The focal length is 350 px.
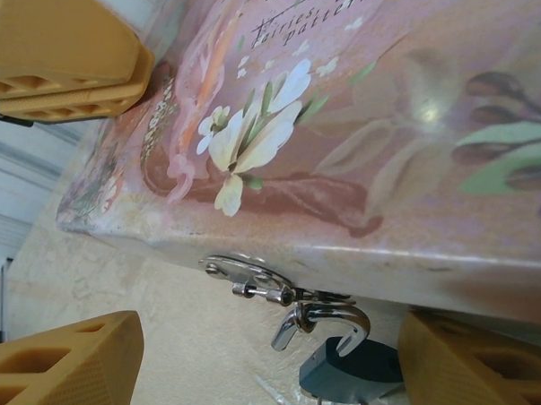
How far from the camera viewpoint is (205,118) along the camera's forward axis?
3.41 inches

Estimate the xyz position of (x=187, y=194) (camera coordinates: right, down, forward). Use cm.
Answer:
(-1.8, -0.2, 7.6)

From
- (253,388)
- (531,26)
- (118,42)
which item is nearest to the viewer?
(531,26)

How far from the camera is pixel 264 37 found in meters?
0.082

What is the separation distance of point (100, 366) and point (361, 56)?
7.9 cm

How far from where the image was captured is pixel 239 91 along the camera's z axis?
0.261 feet

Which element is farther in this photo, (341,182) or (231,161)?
(231,161)

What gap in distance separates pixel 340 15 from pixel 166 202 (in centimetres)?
5.3

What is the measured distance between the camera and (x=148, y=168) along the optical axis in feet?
0.321

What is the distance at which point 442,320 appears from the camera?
8.5 centimetres

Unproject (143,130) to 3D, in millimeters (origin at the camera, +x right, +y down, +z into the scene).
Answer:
(-41, -23, 114)

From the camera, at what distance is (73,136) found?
0.637 metres

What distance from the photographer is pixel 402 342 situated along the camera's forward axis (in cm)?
9.3

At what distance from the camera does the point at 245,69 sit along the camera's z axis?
82 millimetres

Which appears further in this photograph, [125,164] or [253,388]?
[253,388]

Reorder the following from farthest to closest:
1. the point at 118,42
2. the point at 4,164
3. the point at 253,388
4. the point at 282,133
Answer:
the point at 4,164 → the point at 253,388 → the point at 118,42 → the point at 282,133

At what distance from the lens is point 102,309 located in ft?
0.913

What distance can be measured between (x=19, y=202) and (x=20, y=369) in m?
0.681

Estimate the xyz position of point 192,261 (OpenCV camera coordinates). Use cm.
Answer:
(-1.8, 1.4, 8.1)

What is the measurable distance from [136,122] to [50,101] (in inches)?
1.29

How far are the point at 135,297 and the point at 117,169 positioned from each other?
162 mm

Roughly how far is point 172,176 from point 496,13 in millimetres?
69
